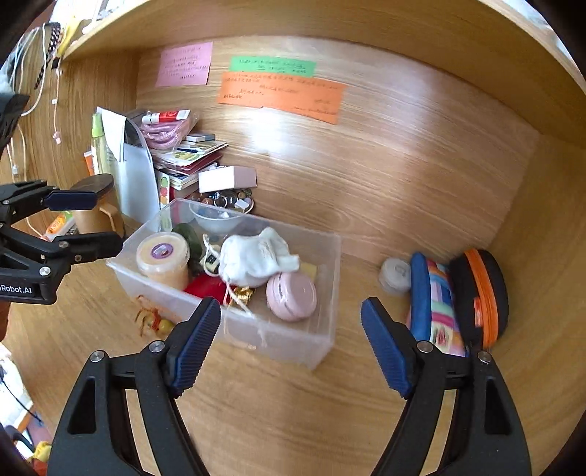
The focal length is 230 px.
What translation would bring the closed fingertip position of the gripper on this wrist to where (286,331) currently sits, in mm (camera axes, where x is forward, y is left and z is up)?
(52, 3, -38)

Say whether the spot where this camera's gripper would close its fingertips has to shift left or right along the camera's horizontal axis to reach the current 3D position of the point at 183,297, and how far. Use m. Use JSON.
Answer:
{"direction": "left", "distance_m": 0.098}

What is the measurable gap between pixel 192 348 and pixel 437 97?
36.1 centimetres

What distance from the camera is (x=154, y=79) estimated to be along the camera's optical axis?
324 millimetres

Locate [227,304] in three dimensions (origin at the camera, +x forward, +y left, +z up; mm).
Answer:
(258, 74, -72)

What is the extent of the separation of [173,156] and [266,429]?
1.225 feet

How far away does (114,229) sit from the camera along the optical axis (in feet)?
0.826

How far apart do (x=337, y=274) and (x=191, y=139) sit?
30.9 centimetres

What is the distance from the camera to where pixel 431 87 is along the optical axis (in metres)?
0.204

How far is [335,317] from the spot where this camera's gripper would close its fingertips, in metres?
0.084

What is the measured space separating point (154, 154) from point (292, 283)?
0.291 metres

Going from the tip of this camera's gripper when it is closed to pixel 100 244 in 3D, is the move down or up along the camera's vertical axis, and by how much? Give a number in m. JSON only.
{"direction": "up", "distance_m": 0.036}

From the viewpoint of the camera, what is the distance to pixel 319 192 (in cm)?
35.7

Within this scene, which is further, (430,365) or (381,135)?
(381,135)

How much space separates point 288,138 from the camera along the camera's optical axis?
1.071ft

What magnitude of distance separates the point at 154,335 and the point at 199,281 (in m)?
0.093

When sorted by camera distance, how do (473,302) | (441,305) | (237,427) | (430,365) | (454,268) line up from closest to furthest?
(430,365), (237,427), (473,302), (441,305), (454,268)

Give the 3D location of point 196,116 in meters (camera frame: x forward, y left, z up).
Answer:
(0.323, 0.161, 0.220)

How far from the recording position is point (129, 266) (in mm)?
224

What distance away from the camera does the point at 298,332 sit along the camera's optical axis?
0.597 ft

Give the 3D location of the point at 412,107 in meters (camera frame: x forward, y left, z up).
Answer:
(0.234, -0.168, 0.185)

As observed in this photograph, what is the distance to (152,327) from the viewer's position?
0.695ft

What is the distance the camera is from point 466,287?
22.2 cm

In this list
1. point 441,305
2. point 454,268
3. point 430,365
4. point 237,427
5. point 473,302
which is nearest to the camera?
point 430,365

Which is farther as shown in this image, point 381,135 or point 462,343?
point 381,135

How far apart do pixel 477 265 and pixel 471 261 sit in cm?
1.4

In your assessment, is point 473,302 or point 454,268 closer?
point 473,302
